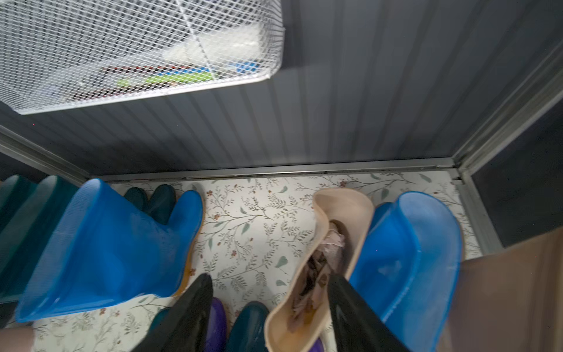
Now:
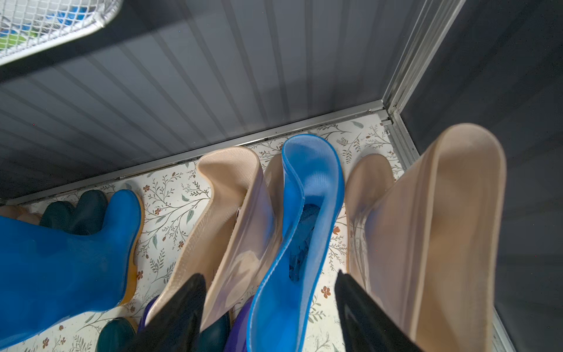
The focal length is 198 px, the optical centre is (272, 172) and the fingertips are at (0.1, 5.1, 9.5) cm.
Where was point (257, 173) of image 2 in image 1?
[371, 218]
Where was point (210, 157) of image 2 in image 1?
[324, 193]
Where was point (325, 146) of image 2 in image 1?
[440, 207]
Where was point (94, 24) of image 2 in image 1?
[264, 76]
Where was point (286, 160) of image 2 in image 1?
[403, 212]
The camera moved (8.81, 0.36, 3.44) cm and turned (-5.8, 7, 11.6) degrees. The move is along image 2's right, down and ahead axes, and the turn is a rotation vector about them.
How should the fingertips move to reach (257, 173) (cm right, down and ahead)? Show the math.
Match in image 1: (371, 218)
Lens distortion: small
With the camera's turn undone = (371, 218) rotated by (5.8, -7, -11.6) degrees = (346, 179)
Parallax in x = 346 − 257 = 89 px
Pixels from centre = 346 − 272 = 74 px
Depth = (focal length × move right − pixels from centre × move ahead) ÷ parallax = (198 × 8.81 − 74 × 3.44) ÷ 89 = (1744.38 − 254.56) ÷ 89 = 1489.82 ÷ 89 = 16.7 cm
Right of the camera = (x − centre x) × depth ÷ focal length = (257 − 272) × 16.7 ÷ 198 = -1.3 cm
Down from the camera = (y − centre y) × depth ÷ focal length = (173 − 172) × 16.7 ÷ 198 = 0.1 cm
Offset = (right, down, depth) − fingertips = (-1.3, 0.1, 16.7) − (0.1, 5.1, 9.5) = (-1.4, -5.0, 7.2) cm
Would the fingertips close on that exact spot? no
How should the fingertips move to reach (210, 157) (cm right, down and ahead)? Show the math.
Match in image 1: (324, 193)
Lens distortion: small
With the camera's turn undone = (324, 193) rotated by (5.8, -7, -11.6) degrees = (300, 165)
Parallax in x = 300 − 210 = 90 px
Pixels from centre = 300 − 272 = 28 px
Depth = (focal length × move right − pixels from centre × move ahead) ÷ parallax = (198 × 8.81 − 28 × 3.44) ÷ 90 = (1744.38 − 96.32) ÷ 90 = 1648.06 ÷ 90 = 18.3 cm
Right of the camera = (x − centre x) × depth ÷ focal length = (210 − 272) × 18.3 ÷ 198 = -5.7 cm
Down from the camera = (y − centre y) × depth ÷ focal length = (157 − 172) × 18.3 ÷ 198 = -1.4 cm
Offset = (right, down, depth) − fingertips = (-5.7, -1.4, 18.3) − (0.1, 5.1, 9.5) = (-5.8, -6.5, 8.8) cm
Would the fingertips close on that exact spot? no
